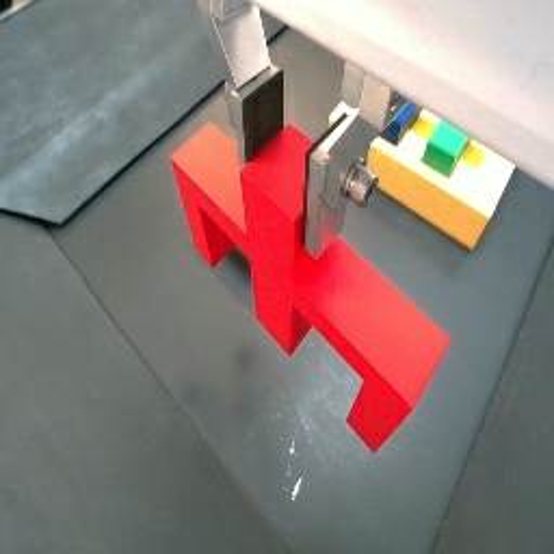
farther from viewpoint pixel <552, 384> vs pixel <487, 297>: Pixel <487, 297>.
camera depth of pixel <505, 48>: 5.4 cm.
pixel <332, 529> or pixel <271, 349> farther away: Pixel <271, 349>.
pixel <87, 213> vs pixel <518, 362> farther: Pixel <87, 213>.
